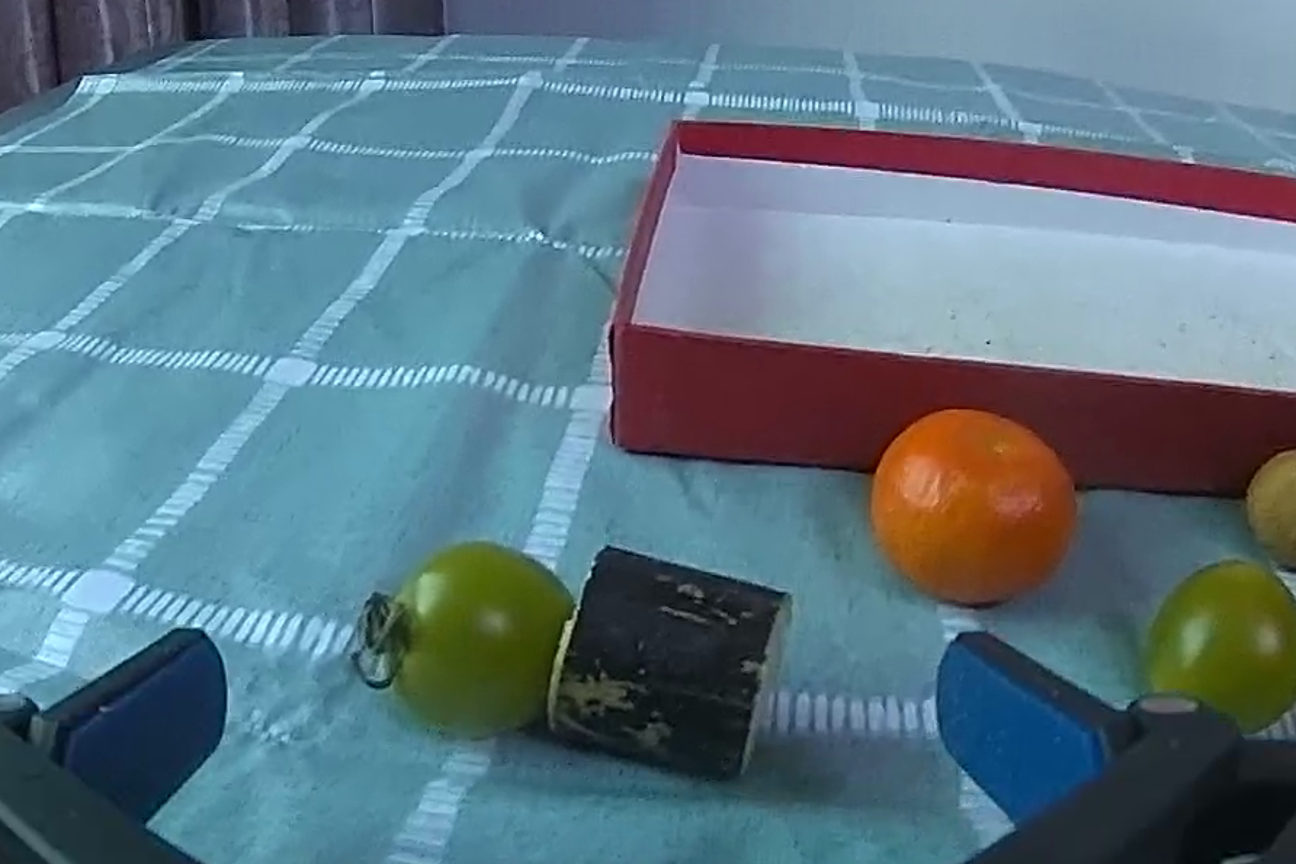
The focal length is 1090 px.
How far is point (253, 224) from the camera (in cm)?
40.4
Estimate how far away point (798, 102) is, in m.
0.564
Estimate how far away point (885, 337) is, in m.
0.316
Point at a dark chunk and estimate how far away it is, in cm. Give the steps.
Pixel: (669, 681)
Edge pixels: (564, 638), (762, 691)
Size in the image = √((762 - 564)² + (691 - 638)²) = 205 px
True size ≈ 3.2 cm
Distance = focal length · true size / size in the image = 1090 · 3.2 / 205 = 17.0 cm
